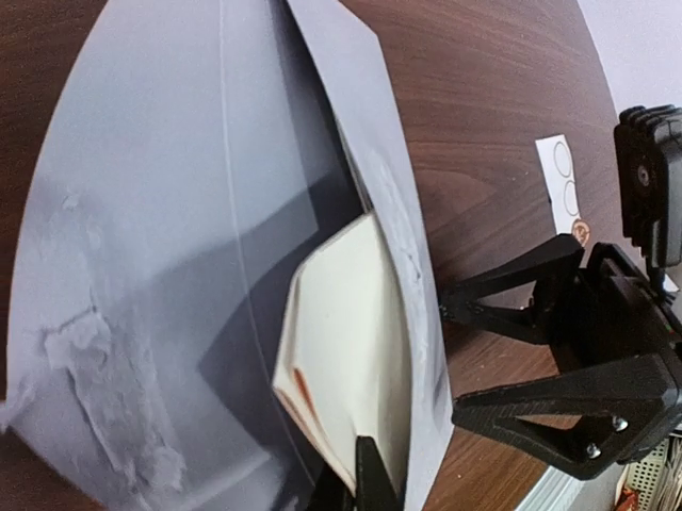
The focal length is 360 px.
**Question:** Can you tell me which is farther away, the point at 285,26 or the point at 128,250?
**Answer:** The point at 285,26, by depth.

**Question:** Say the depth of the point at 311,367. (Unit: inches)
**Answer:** Close to 3.2 in.

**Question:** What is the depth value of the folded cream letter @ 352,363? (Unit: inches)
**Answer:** 3.7 in or so.

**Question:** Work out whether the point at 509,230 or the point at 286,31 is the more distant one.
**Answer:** Farther: the point at 509,230

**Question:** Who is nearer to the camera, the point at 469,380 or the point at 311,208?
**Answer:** The point at 311,208 is the nearer one.

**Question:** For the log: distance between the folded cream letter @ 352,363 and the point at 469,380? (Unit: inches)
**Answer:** I get 5.1 in.

